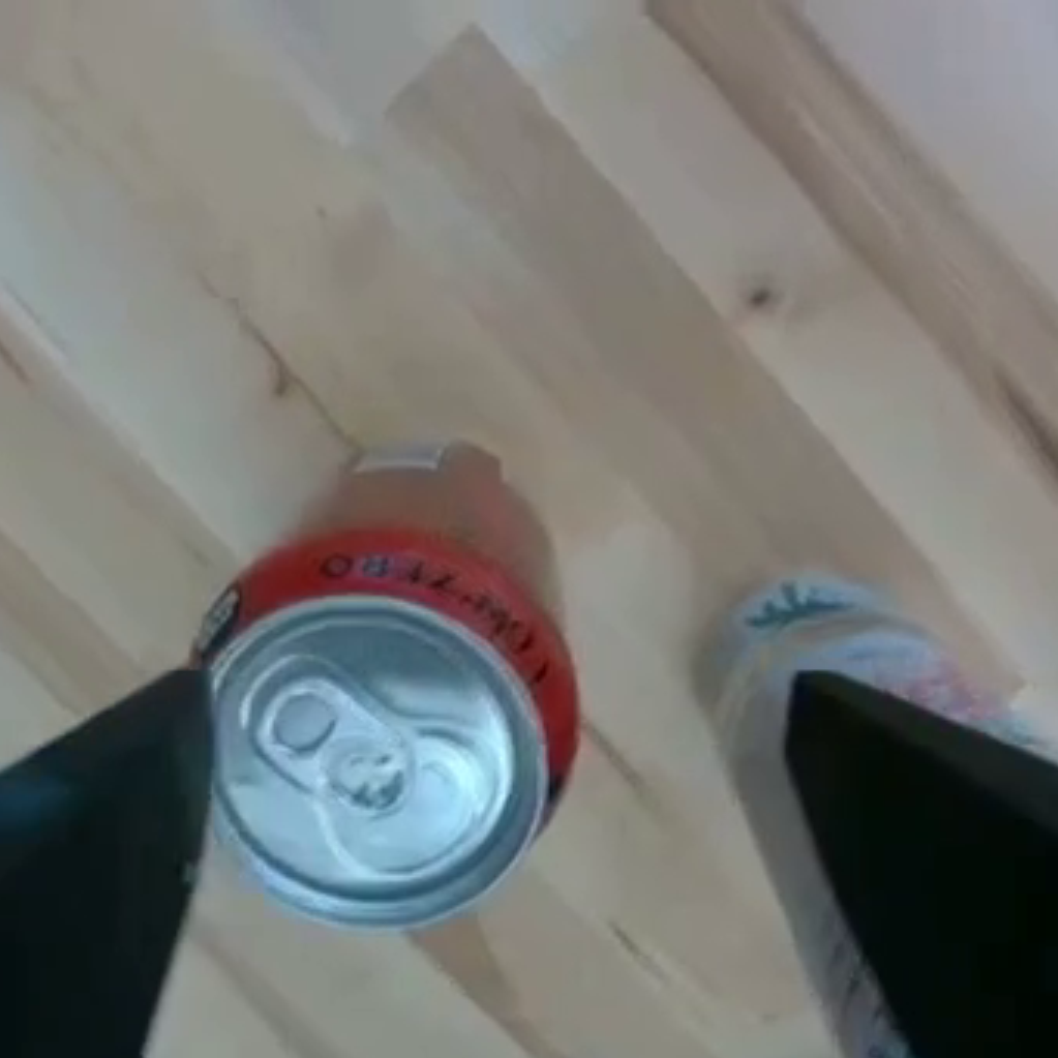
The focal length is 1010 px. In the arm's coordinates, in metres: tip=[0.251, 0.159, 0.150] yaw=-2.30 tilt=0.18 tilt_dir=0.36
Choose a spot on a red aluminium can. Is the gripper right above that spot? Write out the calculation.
Red aluminium can: at (386, 736)
Spot straight below the gripper: (570, 455)
Gap right in the picture ≈ -0.022 m
Gap up in the picture ≈ -0.019 m
Picture right, in the arm's axes = (cos(yaw), sin(yaw)) = (cos(-2.30), sin(-2.30)) = (-0.666, -0.746)
Picture up, in the arm's axes = (-sin(yaw), cos(yaw)) = (0.746, -0.666)
Move = gap right * picture right + gap up * picture up = -0.022 * (-0.666, -0.746) + (-0.019) * (0.746, -0.666) = (0.000, 0.029) m
Target = tip + move = (0.251, 0.159) + (0.000, 0.029) = (0.251, 0.188) m
Distance to move = sqrt(0.000^2 + 0.029^2) = 0.029 m
Lined up (within 0.02 m)? 0.029 >= 0.02, so no
